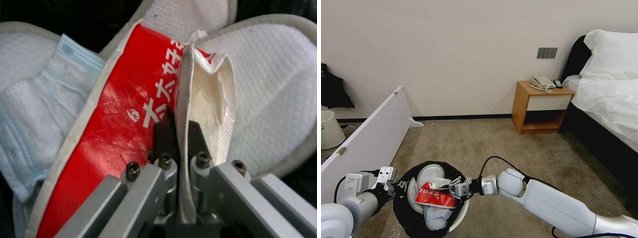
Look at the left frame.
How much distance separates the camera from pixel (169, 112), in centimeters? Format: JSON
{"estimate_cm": 13.9}

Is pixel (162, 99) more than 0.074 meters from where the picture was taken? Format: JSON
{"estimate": true}

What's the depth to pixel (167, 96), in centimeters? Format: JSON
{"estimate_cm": 14.8}

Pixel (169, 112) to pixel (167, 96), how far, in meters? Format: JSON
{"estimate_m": 0.014}

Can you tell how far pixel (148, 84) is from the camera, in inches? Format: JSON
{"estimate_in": 5.7}

